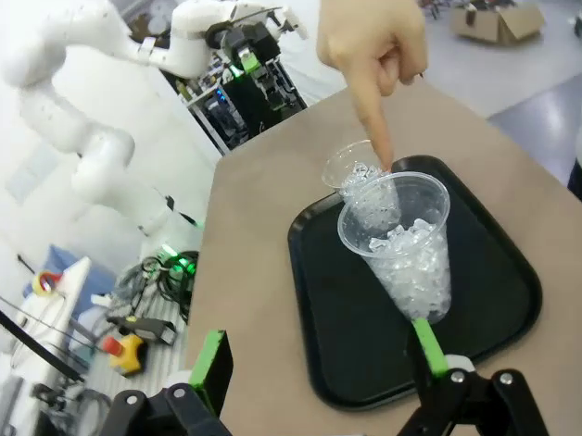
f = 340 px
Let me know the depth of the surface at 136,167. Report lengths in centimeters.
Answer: 187.7 cm
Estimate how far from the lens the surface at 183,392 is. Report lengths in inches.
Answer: 3.7 in
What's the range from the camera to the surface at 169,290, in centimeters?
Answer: 77.0 cm
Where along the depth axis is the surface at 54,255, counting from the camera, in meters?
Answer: 1.876 m
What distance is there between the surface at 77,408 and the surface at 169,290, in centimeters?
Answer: 40.1 cm
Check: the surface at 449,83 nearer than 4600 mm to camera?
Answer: Yes
